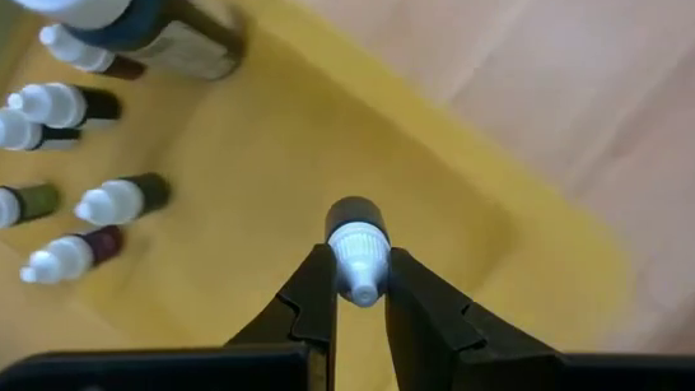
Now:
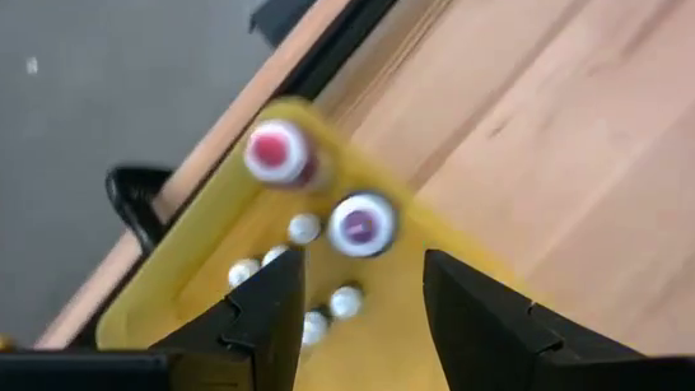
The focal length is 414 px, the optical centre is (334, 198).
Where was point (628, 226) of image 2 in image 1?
[581, 23]
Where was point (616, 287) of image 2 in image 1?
[561, 119]
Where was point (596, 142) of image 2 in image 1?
out of view
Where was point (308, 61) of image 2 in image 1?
out of view
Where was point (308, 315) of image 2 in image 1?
[97, 185]
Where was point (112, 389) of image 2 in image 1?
on the gripper
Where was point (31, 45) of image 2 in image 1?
out of view
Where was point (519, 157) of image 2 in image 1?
out of view
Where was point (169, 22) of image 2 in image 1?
out of view
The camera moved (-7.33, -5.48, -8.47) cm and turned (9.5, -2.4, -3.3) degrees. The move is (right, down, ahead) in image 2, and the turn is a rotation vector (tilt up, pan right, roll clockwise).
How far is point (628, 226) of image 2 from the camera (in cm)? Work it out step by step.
In image 1: (581, 23)
Lens distortion: small
Corrected for the turn = (581, 23) rotated by (-9.5, 2.4, 3.3) degrees = (599, 110)
Parallax in y = 110 - 226 = -116 px
Pixels from centre = 110 - 198 = -88 px
Depth = (focal length × move down - pixels from centre × move ahead) / parallax = (414 × (-5.48) - (-88) × (-8.47)) / (-116) = (-2268.72 - 745.36) / (-116) = -3014.08 / (-116) = 26.0 cm
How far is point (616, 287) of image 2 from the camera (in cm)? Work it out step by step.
In image 1: (561, 119)
Lens distortion: small
Corrected for the turn = (561, 119) rotated by (-9.5, 2.4, 3.3) degrees = (583, 201)
Parallax in y = 201 - 287 = -86 px
Pixels from centre = 201 - 198 = 3 px
Depth = (focal length × move down - pixels from centre × move ahead) / parallax = (414 × (-5.48) - 3 × (-8.47)) / (-86) = (-2268.72 - (-25.41)) / (-86) = -2243.31 / (-86) = 26.1 cm
